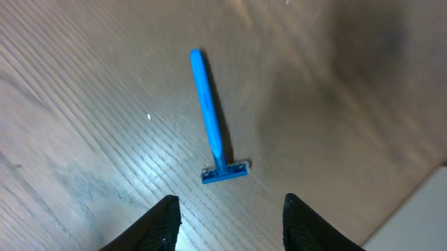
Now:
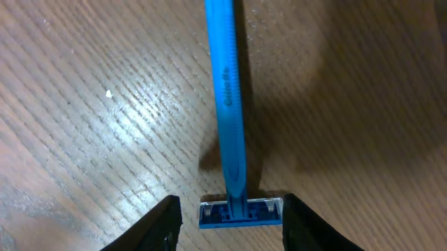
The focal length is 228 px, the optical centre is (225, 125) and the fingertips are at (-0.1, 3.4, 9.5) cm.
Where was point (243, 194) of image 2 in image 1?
[222, 155]
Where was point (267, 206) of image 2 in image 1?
[238, 166]
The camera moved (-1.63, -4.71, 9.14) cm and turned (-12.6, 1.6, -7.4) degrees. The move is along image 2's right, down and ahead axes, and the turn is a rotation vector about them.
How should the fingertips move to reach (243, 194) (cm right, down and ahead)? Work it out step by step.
Match in image 1: (222, 155)
Lens distortion: small
With the camera's turn undone = (222, 155) rotated by (12.6, -1.6, 7.4) degrees = (215, 104)
Shift in y = 104 - 194 = -90 px
Pixels from centre = 104 - 125 = -21 px
Depth = (focal length · move down - pixels from centre · move ahead) / shift = (228 · (-4.71) - (-21) · 9.14) / (-90) = (-1073.88 - (-191.94)) / (-90) = -881.94 / (-90) = 9.8 cm
Right of the camera = (x - centre x) · depth / focal length = (243 - 225) · 9.8 / 228 = 0.8 cm
Down from the camera = (y - centre y) · depth / focal length = (194 - 125) · 9.8 / 228 = 3.0 cm
From the fingertips = (right, down, depth) - fingertips = (0.8, 3.0, 9.8) - (-0.1, 3.4, 9.5) = (0.9, -0.4, 0.3) cm
Between the fingers? yes
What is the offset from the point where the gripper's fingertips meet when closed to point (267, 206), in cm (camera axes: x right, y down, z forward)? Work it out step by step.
Match in image 1: (238, 166)
Lens distortion: small
With the camera's turn undone = (238, 166) rotated by (12.6, -1.6, 7.4) degrees = (229, 116)
Shift in y = 116 - 206 = -90 px
Pixels from centre = 116 - 125 = -9 px
Depth = (focal length · move down - pixels from centre · move ahead) / shift = (228 · (-4.71) - (-9) · 9.14) / (-90) = (-1073.88 - (-82.26)) / (-90) = -991.62 / (-90) = 11.0 cm
Right of the camera = (x - centre x) · depth / focal length = (267 - 225) · 11.0 / 228 = 2.0 cm
Down from the camera = (y - centre y) · depth / focal length = (206 - 125) · 11.0 / 228 = 3.9 cm
From the fingertips = (right, down, depth) - fingertips = (2.0, 3.9, 11.0) - (-0.1, 3.4, 9.5) = (2.1, 0.5, 1.5) cm
Between the fingers? maybe
